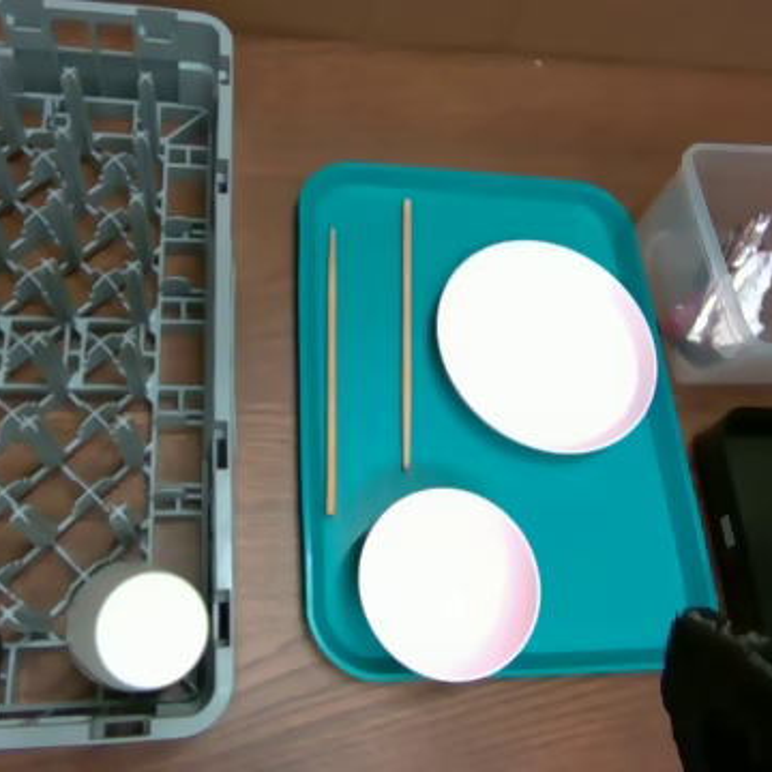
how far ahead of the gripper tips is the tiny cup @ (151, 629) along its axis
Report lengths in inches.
7.4 in
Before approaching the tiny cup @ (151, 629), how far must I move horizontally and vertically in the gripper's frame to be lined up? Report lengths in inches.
3.6 in to the left, then 7.4 in down
